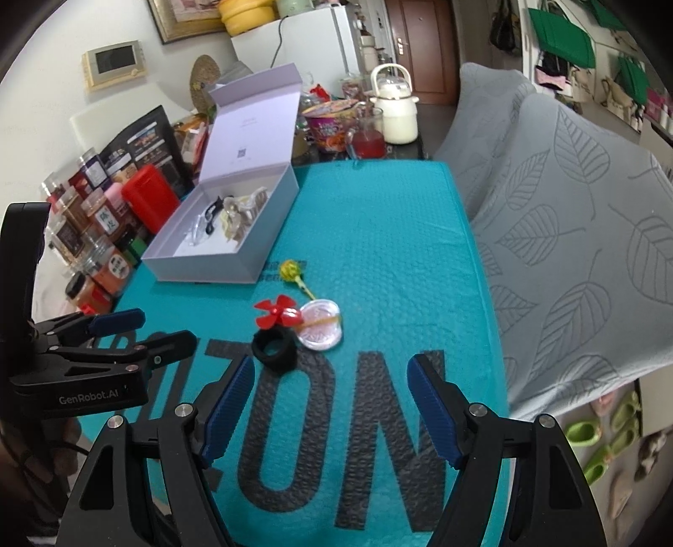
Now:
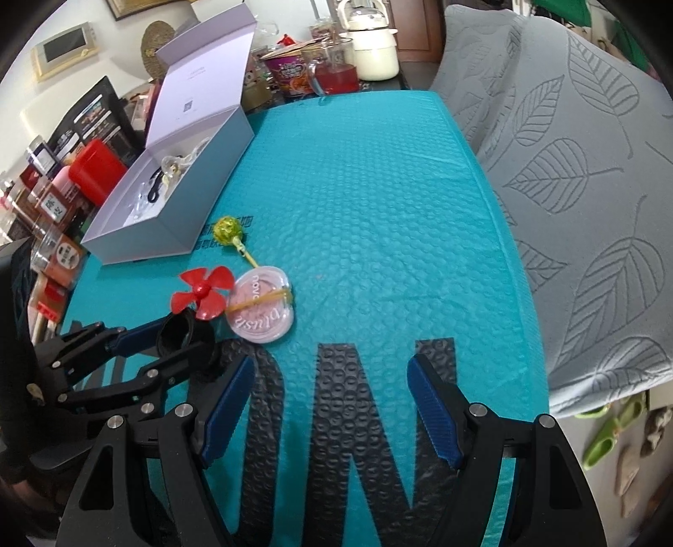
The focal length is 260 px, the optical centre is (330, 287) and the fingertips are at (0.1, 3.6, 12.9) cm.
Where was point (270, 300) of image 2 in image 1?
[327, 322]
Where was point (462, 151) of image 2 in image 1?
[460, 221]
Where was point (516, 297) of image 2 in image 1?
[486, 325]
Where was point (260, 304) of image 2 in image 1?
[320, 324]
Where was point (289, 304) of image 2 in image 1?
[339, 325]
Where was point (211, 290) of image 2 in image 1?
[282, 313]
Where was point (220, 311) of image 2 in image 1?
[290, 327]
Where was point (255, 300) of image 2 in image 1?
[316, 322]
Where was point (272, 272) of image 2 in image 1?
[329, 303]
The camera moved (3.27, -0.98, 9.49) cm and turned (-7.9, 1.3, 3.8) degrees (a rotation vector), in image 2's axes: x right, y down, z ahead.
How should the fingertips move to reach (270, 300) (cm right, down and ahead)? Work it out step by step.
In image 1: (327, 322)
Lens distortion: small
Without the rotation = (327, 322) rotated by (7.9, -1.3, -3.8) degrees = (322, 286)
Shift in x = 322 - 270 = 52 px
Pixels from centre = 322 - 330 = -8 px
Depth = (focal length * move right - pixels from centre * move ahead) / shift = (260 * 3.27 - (-8) * 9.49) / 52 = (850.2 - (-75.92)) / 52 = 926.12 / 52 = 17.8 cm
Right of the camera = (x - centre x) * depth / focal length = (270 - 330) * 17.8 / 260 = -4.1 cm
Down from the camera = (y - centre y) * depth / focal length = (300 - 287) * 17.8 / 260 = 0.9 cm
Offset = (right, down, depth) - fingertips = (-4.1, 0.9, 17.8) - (0.1, 3.6, 12.9) = (-4.2, -2.7, 4.9) cm
Between the fingers? no
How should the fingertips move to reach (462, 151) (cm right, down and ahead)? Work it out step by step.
In image 1: (460, 221)
Lens distortion: too large to triangulate
Estimated depth: about 21.1 cm
Right of the camera: about 13.2 cm
Down from the camera: about -13.7 cm
Offset = (right, down, depth) - fingertips = (13.2, -13.7, 21.1) - (0.1, 3.6, 12.9) = (13.1, -17.3, 8.2) cm
Between the fingers? no
